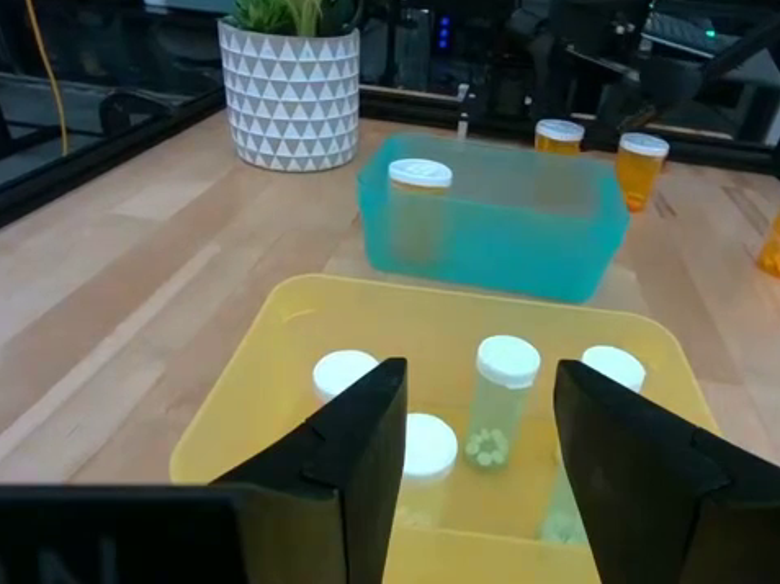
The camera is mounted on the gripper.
Query: How far off is the small bottle at [507, 357] from the hand's fingertips? No need to be exact.
Result: Distance from the claw tips to the small bottle at [507, 357] is estimated at 5 inches.
